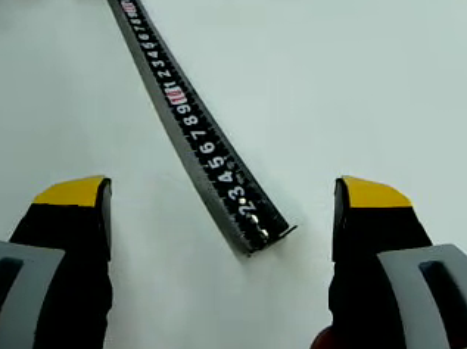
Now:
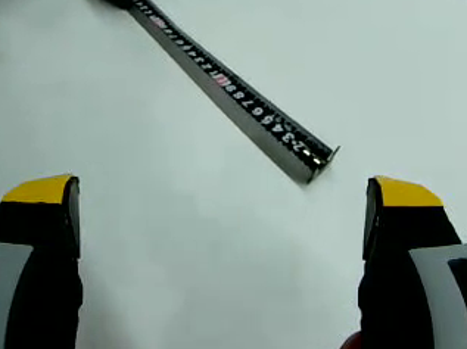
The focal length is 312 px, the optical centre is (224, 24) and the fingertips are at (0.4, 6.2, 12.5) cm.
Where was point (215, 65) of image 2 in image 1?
[176, 74]
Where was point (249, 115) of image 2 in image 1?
[194, 152]
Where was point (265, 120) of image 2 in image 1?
[214, 162]
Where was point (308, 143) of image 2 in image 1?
[261, 206]
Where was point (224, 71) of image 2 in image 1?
[183, 84]
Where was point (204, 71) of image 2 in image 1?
[157, 80]
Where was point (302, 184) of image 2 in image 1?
[242, 255]
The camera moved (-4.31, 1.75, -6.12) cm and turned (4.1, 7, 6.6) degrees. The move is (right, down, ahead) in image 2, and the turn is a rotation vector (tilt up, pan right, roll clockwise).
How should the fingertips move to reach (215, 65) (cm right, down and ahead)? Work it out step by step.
In image 1: (176, 74)
Lens distortion: small
Without the rotation = (176, 74) rotated by (-4.1, -7, -6.6) degrees = (143, 106)
Parallax in x = 143 − 215 = -72 px
Pixels from centre = 143 − 224 = -81 px
Depth = (focal length × move right − pixels from centre × move ahead) ÷ parallax = (312 × (-4.31) − (-81) × (-6.12)) ÷ (-72) = (-1344.72 − 495.72) ÷ (-72) = -1840.44 ÷ (-72) = 25.6 cm
Right of the camera = (x − centre x) × depth ÷ focal length = (215 − 224) × 25.6 ÷ 312 = -0.7 cm
Down from the camera = (y − centre y) × depth ÷ focal length = (65 − 24) × 25.6 ÷ 312 = 3.4 cm
From the fingertips = (right, down, depth) − fingertips = (-0.7, 3.4, 25.6) − (0.4, 6.2, 12.5) = (-1.1, -2.8, 13.1) cm
Would closing now pinch that exact spot? no
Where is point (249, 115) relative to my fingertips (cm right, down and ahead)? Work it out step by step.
In image 1: (194, 152)
Lens distortion: small
Without the rotation = (194, 152) rotated by (-4.1, -7, -6.6) degrees = (170, 186)
Parallax in x = 170 − 249 = -79 px
Pixels from centre = 170 − 224 = -54 px
Depth = (focal length × move right − pixels from centre × move ahead) ÷ parallax = (312 × (-4.31) − (-54) × (-6.12)) ÷ (-79) = (-1344.72 − 330.48) ÷ (-79) = -1675.2 ÷ (-79) = 21.2 cm
Right of the camera ≈ 1.8 cm
Down from the camera ≈ 6.4 cm
From the fingertips = (right, down, depth) − fingertips = (1.8, 6.4, 21.2) − (0.4, 6.2, 12.5) = (1.4, 0.2, 8.7) cm
Would closing now pinch that exact spot? no
